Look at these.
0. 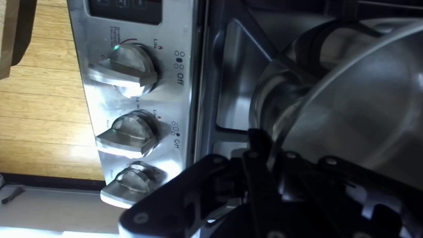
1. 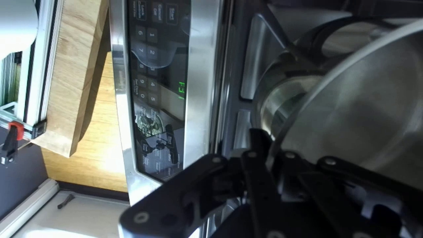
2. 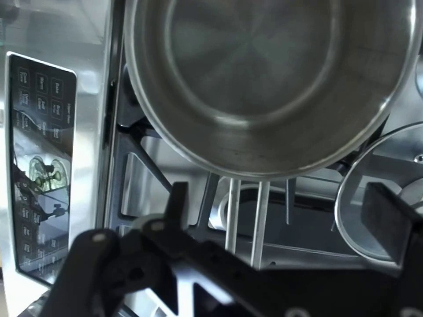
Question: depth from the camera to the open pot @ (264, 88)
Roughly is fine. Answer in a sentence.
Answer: The range from the camera to the open pot @ (264, 88) is 291 mm.

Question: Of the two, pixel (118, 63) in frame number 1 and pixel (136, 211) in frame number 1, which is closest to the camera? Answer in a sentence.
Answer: The nearer to the camera, of pixel (118, 63) in frame number 1 and pixel (136, 211) in frame number 1, is pixel (136, 211) in frame number 1.

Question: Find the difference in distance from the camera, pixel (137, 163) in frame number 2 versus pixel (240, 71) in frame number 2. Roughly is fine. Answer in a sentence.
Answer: The depth of pixel (137, 163) in frame number 2 exceeds that of pixel (240, 71) in frame number 2 by 54 mm.

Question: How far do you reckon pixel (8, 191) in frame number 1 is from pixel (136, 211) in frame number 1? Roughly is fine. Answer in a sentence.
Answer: In the real scene, pixel (8, 191) in frame number 1 and pixel (136, 211) in frame number 1 are separated by 1625 mm, point to point.

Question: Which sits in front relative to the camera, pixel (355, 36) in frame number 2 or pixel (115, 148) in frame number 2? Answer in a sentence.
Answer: From the camera's viewpoint, the closer of pixel (355, 36) in frame number 2 and pixel (115, 148) in frame number 2 is pixel (355, 36) in frame number 2.

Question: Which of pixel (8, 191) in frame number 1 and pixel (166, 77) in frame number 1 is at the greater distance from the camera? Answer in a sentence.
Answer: Of pixel (8, 191) in frame number 1 and pixel (166, 77) in frame number 1, the more remote from the camera is pixel (8, 191) in frame number 1.

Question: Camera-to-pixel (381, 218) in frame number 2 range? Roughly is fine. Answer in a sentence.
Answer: Measured from the camera, pixel (381, 218) in frame number 2 is 143 mm away.

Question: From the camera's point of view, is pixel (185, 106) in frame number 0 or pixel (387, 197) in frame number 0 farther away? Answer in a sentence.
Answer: Comparing how far pixel (387, 197) in frame number 0 and pixel (185, 106) in frame number 0 are from the camera, the farther is pixel (185, 106) in frame number 0.

